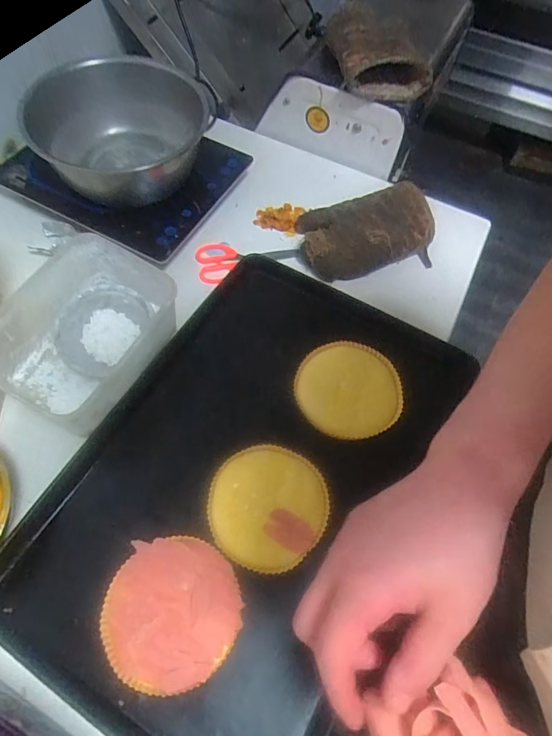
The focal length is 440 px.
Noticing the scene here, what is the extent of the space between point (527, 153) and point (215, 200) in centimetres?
208.2

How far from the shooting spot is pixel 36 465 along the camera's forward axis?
56.4cm

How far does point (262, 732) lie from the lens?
0.449 meters

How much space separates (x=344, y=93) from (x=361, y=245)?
10.85 inches

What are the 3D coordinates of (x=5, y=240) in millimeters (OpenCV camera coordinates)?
(-455, -214, 734)

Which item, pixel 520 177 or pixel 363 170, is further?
pixel 520 177

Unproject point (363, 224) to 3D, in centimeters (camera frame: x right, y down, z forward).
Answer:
(14.8, -24.2, 73.3)

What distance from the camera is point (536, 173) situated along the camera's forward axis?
7.322ft

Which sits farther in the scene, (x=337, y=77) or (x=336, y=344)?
(x=337, y=77)

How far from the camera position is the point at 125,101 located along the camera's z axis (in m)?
0.719

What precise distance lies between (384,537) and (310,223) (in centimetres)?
60.5

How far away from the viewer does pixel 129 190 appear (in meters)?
0.661

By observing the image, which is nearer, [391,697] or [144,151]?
[391,697]

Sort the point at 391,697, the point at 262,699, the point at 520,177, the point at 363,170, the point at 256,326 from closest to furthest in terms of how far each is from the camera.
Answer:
the point at 391,697 → the point at 262,699 → the point at 256,326 → the point at 363,170 → the point at 520,177

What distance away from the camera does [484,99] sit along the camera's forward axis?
1876 millimetres

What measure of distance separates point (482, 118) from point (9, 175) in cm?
203.6

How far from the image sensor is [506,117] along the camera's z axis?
1976 millimetres

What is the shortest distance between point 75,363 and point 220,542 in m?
0.308

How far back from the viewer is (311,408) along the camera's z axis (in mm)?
590

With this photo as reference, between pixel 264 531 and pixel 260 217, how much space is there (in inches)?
20.75

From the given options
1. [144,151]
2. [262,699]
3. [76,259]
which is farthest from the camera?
[144,151]

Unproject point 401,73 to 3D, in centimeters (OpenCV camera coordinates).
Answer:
(20.7, -48.4, 71.6)

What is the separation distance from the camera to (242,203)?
2.631ft
